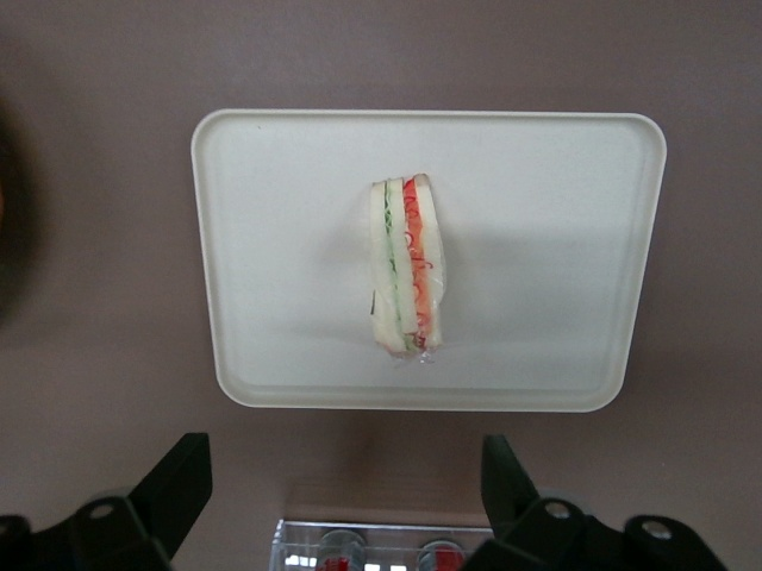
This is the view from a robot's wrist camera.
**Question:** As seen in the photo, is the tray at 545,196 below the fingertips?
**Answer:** no

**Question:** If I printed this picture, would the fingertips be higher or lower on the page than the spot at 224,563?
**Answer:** higher

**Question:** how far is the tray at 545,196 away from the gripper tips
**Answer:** ~292mm

